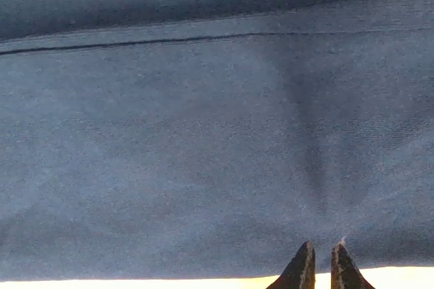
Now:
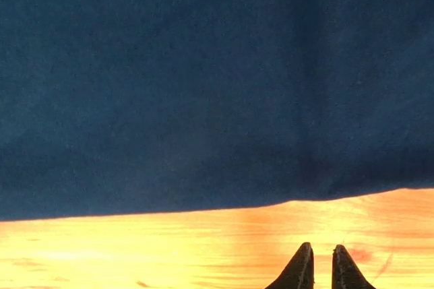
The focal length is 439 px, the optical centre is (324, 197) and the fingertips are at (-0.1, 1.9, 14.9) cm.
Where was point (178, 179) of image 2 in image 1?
[177, 252]
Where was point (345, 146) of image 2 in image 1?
[336, 226]
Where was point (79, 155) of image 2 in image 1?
[83, 227]
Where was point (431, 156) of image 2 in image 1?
[417, 242]
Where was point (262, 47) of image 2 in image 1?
[256, 145]
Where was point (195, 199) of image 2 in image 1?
[192, 270]
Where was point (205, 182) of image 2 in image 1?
[202, 255]
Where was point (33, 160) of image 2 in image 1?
[39, 230]
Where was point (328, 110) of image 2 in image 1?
[319, 197]
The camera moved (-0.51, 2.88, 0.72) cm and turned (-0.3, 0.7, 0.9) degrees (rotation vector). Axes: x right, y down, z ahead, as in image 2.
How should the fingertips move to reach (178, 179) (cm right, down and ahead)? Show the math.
Same point in image 1: (177, 252)
Lens distortion: small
With the camera's turn undone = (177, 252) rotated by (0.3, -0.7, -0.9) degrees = (172, 252)
Parallax in y = 252 - 179 = 73 px
Pixels from centre = 252 - 197 = 55 px
Depth = (focal length · move down - pixels from centre · move ahead) / parallax = (439 · 2.88 - 55 · 0.72) / 73 = (1264.32 - 39.6) / 73 = 1224.72 / 73 = 16.8 cm
Right of the camera = (x - centre x) · depth / focal length = (178 - 324) · 16.8 / 439 = -5.6 cm
Down from the camera = (y - centre y) · depth / focal length = (179 - 197) · 16.8 / 439 = -0.7 cm
Offset = (right, down, depth) - fingertips = (-5.6, -0.7, 16.8) - (-0.1, 1.9, 14.9) = (-5.5, -2.6, 1.9) cm
If I closed now, would that point be between the fingertips? no
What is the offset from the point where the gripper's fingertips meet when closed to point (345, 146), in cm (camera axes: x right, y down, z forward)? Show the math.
Same point in image 1: (336, 226)
Lens distortion: small
With the camera's turn undone = (336, 226) rotated by (0.3, -0.7, -0.9) degrees = (331, 224)
Parallax in y = 224 - 146 = 78 px
Pixels from centre = 224 - 197 = 27 px
Depth = (focal length · move down - pixels from centre · move ahead) / parallax = (439 · 2.88 - 27 · 0.72) / 78 = (1264.32 - 19.44) / 78 = 1244.88 / 78 = 16.0 cm
Right of the camera = (x - centre x) · depth / focal length = (345 - 324) · 16.0 / 439 = 0.8 cm
Down from the camera = (y - centre y) · depth / focal length = (146 - 197) · 16.0 / 439 = -1.9 cm
Offset = (right, down, depth) - fingertips = (0.8, -1.9, 16.0) - (-0.1, 1.9, 14.9) = (0.9, -3.8, 1.1) cm
If I closed now, would that point be between the fingertips? no
